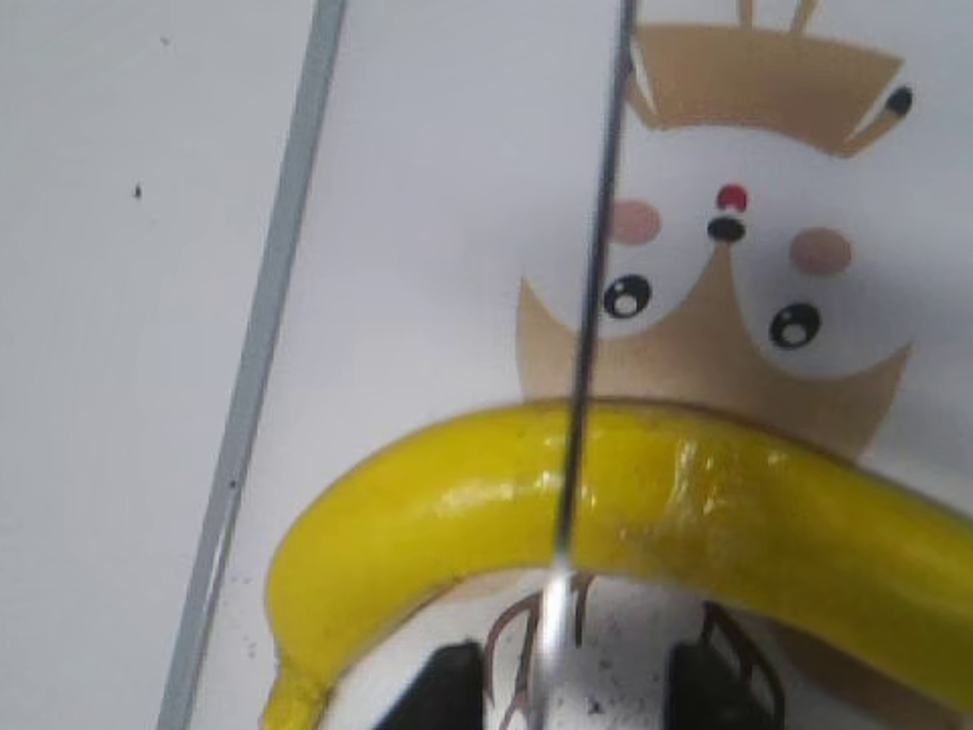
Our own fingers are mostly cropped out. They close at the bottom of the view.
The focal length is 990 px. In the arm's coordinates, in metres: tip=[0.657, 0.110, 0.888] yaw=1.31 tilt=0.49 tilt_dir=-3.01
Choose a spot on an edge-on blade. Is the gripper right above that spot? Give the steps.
Edge-on blade: at (603, 244)
Where the gripper would land: (657, 646)
Offset right in the picture ≈ -0.013 m
Offset up in the picture ≈ 0.091 m
Picture right, in the arm's axes = (cos(yaw), sin(yaw)) = (cos(1.31), sin(1.31)) = (0.258, 0.966)
Picture up, in the arm's axes = (-sin(yaw), cos(yaw)) = (-0.966, 0.258)
Move = offset right × picture right + offset up × picture up = -0.013 × (0.258, 0.966) + 0.091 × (-0.966, 0.258) = (-0.091, 0.011) m
Goal = tip + move = (0.657, 0.110) + (-0.091, 0.011) = (0.566, 0.121) m
Distance to move = √((-0.091)² + 0.011²) = 0.092 m
Lined up (within 0.02 m)? 0.092 ≥ 0.02, so no
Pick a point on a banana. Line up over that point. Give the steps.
Banana: at (712, 530)
Where the gripper would land: (657, 646)
Offset right in the picture ≈ 0.013 m
Offset up in the picture ≈ 0.024 m
Picture right, in the arm's axes = (cos(yaw), sin(yaw)) = (cos(1.31), sin(1.31)) = (0.258, 0.966)
Picture up, in the arm's axes = (-sin(yaw), cos(yaw)) = (-0.966, 0.258)
Move = offset right × picture right + offset up × picture up = 0.013 × (0.258, 0.966) + 0.024 × (-0.966, 0.258) = (-0.020, 0.019) m
Goal = tip + move = (0.657, 0.110) + (-0.020, 0.019) = (0.637, 0.129) m
Distance to move = √((-0.020)² + 0.019²) = 0.028 m
Lined up before moving (within 0.02 m)? 0.028 ≥ 0.02, so no
